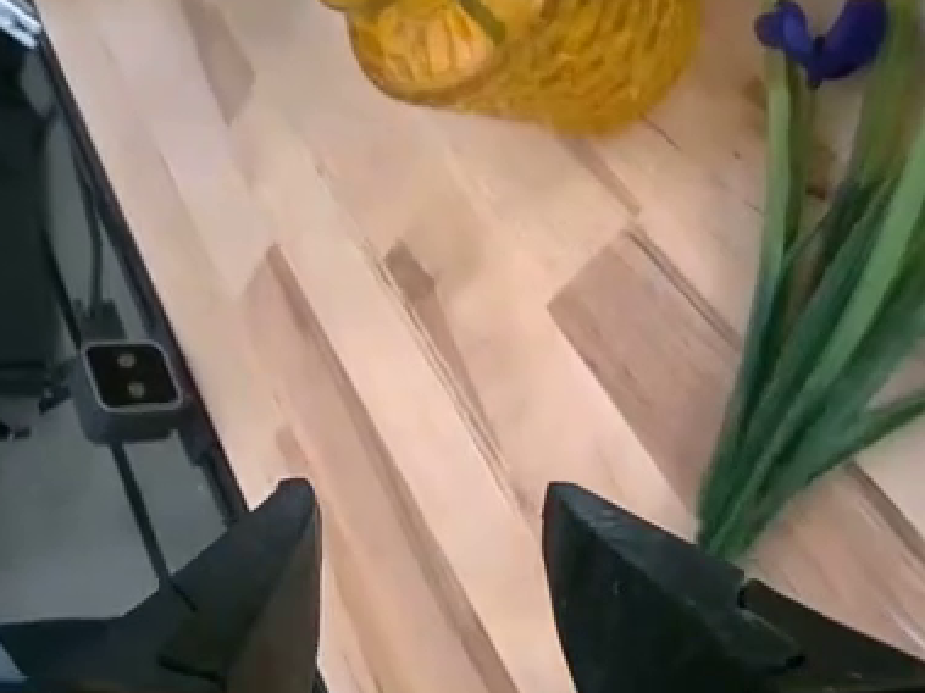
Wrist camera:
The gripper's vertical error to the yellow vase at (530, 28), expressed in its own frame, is 2.6 in up.
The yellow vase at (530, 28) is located 4.9 in from the end effector's fingertips.
